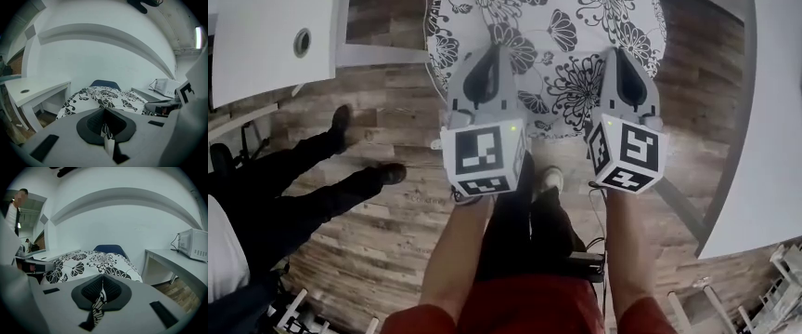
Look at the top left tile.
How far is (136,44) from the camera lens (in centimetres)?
40.8

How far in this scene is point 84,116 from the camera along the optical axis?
0.221 ft

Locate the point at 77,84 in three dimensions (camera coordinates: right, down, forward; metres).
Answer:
(-0.285, 0.016, 0.486)

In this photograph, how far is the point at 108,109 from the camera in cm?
9.1

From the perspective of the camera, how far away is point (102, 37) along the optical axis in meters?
0.379

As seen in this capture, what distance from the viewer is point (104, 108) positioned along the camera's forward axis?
9.6 centimetres

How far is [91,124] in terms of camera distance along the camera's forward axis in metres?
0.062

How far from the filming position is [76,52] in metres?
0.403

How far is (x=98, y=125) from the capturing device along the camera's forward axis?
78 millimetres

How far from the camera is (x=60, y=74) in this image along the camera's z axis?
0.423 metres

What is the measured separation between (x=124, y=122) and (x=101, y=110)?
5.0cm

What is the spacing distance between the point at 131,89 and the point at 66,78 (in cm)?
78.4

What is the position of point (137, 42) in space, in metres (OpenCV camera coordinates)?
(0.375, -0.459, 0.396)

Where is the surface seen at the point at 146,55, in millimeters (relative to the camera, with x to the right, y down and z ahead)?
(520, -338, 452)
